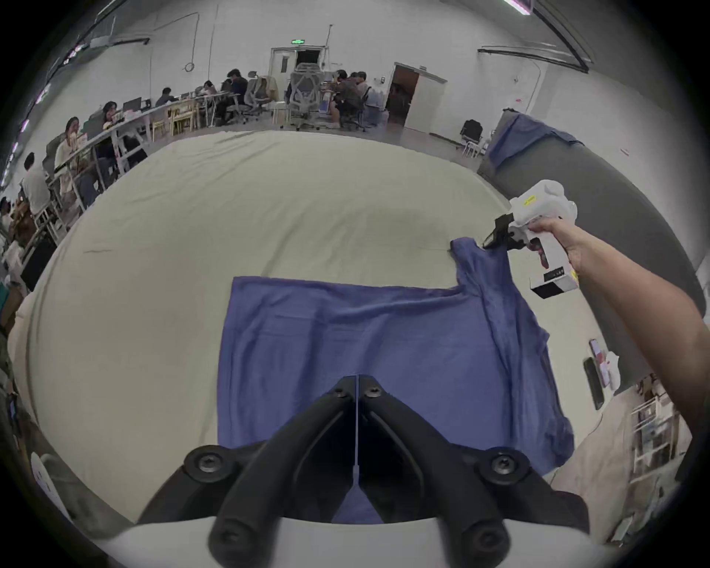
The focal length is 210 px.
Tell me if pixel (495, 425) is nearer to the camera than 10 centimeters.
no
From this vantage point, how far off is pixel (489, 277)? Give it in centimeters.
roughly 38.9 centimeters
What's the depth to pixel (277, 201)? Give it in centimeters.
roughly 43.2 centimeters
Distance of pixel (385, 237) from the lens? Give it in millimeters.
roughly 418 millimeters
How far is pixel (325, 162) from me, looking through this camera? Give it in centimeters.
roughly 63.2 centimeters
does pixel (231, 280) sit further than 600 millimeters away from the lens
no
